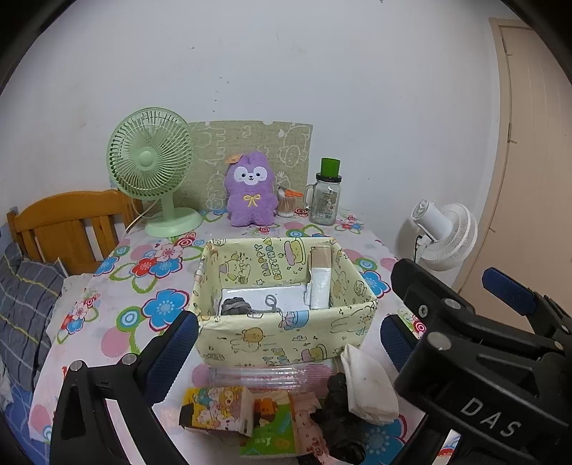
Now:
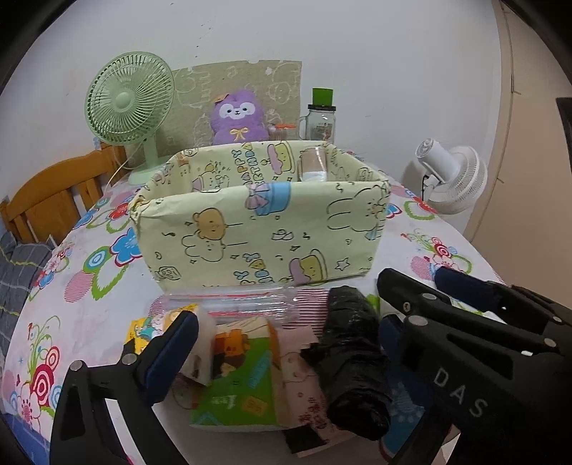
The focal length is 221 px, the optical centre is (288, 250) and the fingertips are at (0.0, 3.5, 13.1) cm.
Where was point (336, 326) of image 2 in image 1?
[333, 401]
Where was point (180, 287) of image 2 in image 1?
[222, 364]
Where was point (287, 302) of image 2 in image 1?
[300, 381]
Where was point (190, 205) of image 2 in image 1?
[240, 325]
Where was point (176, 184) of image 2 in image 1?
[209, 275]
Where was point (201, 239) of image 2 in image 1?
[244, 341]
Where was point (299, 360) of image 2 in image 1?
[307, 415]
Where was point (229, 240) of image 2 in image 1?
[264, 342]
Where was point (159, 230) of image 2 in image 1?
[215, 336]
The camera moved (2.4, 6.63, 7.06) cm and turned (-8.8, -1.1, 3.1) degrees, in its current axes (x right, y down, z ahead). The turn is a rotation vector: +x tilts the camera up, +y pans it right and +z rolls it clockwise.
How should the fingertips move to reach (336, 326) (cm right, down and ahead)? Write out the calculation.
Same point in image 1: (333, 401)
Lens distortion: too large to triangulate
Depth by eye ≈ 12.8 cm
Right of the camera ≈ 3.0 cm
Down from the camera ≈ 4.7 cm
From the fingertips = (right, down, depth) − fingertips = (3.0, 4.7, 12.8) − (0.0, 3.5, 13.1) = (3.0, 1.2, -0.3) cm
Between the fingers? maybe
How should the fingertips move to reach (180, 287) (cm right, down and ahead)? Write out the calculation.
Same point in image 1: (222, 364)
Lens distortion: large, but it has little effect on this depth
Without the rotation = (222, 364) rotated by (8.8, 1.1, -3.1) degrees = (236, 326)
Shift in x = 236 − 180 = 56 px
Pixels from centre = 236 − 288 = -52 px
Depth = (focal length × move right − pixels from centre × move ahead) ÷ shift = (221 × 2.4 − (-52) × 7.06) ÷ 56 = (530.4 − (-367.12)) ÷ 56 = 897.52 ÷ 56 = 16.0 cm
Right of the camera ≈ -8.7 cm
Down from the camera ≈ 3.0 cm
From the fingertips = (right, down, depth) − fingertips = (-8.7, 3.0, 16.0) − (0.0, 3.5, 13.1) = (-8.7, -0.5, 2.9) cm
Between the fingers? no
